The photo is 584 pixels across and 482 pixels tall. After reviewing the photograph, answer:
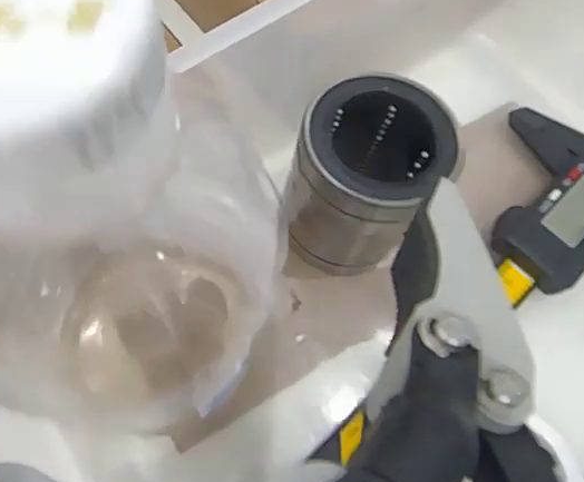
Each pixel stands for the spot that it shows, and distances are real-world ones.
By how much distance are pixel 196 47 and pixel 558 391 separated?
0.191 m

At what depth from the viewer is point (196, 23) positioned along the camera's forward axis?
27.3 cm

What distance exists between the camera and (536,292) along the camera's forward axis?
0.248 meters

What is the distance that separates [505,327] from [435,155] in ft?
0.290

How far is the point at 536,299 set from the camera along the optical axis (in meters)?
0.247

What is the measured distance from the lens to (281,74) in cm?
19.2

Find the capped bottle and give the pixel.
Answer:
[61, 168]

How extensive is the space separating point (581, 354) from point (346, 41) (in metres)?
0.156

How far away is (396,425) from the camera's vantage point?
0.083 m

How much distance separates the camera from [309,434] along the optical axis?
214 millimetres

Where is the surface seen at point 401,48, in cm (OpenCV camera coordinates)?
(5.2, -9.0, 25.5)

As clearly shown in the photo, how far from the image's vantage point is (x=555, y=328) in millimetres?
244

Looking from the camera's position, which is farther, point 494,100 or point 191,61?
point 494,100

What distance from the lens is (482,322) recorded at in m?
0.102

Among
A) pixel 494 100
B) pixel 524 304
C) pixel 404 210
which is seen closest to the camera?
pixel 404 210

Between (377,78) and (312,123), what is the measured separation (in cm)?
2.8

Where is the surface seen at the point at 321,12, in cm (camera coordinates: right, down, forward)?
(1.1, -7.6, 17.6)
